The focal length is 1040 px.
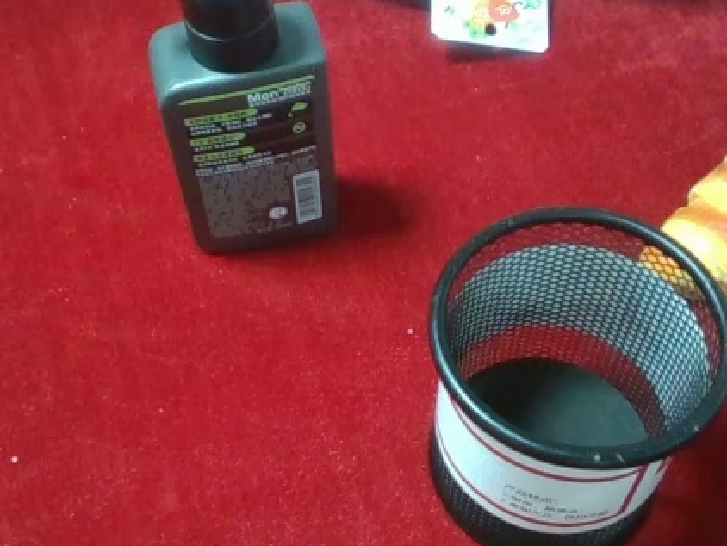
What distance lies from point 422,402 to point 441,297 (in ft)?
0.366

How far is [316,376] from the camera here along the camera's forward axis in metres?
0.424

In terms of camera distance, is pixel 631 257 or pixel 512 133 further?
pixel 512 133

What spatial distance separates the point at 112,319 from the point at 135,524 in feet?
0.313

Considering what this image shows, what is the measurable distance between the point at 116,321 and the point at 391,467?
0.134 meters

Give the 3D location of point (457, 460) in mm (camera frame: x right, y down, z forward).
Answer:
(31, 62, 349)

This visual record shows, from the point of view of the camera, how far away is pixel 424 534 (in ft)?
1.257

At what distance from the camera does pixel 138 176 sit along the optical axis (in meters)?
0.488

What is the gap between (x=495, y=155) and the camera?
49.4 centimetres

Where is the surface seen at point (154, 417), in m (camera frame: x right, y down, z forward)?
(-0.083, 0.058, 0.411)

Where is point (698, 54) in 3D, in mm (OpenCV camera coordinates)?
(165, -108, 532)

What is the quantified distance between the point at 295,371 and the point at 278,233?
6.7cm

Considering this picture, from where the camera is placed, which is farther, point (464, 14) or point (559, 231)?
point (464, 14)

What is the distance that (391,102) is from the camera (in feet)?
1.689

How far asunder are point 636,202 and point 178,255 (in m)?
0.206

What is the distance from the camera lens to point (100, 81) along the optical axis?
1.720ft

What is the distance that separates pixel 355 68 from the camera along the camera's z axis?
52.8 cm

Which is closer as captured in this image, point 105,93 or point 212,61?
point 212,61

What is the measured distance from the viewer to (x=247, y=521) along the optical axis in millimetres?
385

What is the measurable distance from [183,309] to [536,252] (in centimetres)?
16.9

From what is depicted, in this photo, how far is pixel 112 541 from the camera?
1.243 feet
